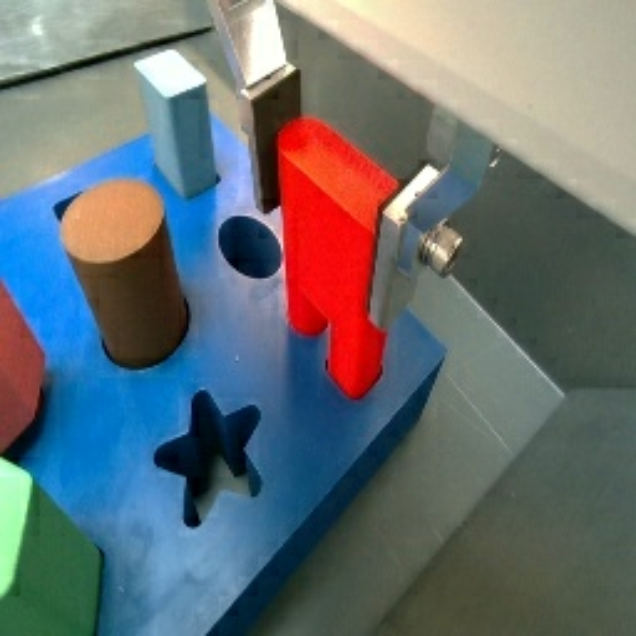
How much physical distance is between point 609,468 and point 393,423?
100mm

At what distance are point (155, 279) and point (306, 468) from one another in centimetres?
8.8

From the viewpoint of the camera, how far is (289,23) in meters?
0.38

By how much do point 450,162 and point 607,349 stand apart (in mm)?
193

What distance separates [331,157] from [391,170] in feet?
0.66

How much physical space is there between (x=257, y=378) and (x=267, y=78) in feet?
0.32

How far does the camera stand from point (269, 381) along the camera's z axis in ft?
0.60

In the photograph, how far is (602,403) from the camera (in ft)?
0.71

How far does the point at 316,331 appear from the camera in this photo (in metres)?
0.20

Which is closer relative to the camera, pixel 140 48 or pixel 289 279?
pixel 289 279

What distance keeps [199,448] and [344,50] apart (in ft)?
0.90

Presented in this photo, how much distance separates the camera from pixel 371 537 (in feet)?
0.65

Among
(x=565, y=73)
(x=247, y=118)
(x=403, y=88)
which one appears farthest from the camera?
(x=403, y=88)

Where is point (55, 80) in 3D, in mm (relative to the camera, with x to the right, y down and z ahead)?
(-271, -189, 408)

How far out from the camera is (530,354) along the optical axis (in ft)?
0.84

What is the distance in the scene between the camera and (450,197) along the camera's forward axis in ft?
0.33

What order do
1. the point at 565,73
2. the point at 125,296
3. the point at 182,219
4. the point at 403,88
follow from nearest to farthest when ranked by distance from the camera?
the point at 565,73 → the point at 125,296 → the point at 182,219 → the point at 403,88

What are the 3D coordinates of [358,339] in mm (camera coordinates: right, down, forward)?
(19, 6, 151)

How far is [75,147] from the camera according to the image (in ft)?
1.15

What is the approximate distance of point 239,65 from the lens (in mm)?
127

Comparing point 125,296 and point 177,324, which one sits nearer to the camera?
point 125,296

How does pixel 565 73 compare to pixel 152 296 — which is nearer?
pixel 565 73

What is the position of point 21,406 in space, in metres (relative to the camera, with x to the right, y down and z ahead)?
(-0.110, 0.025, 0.146)
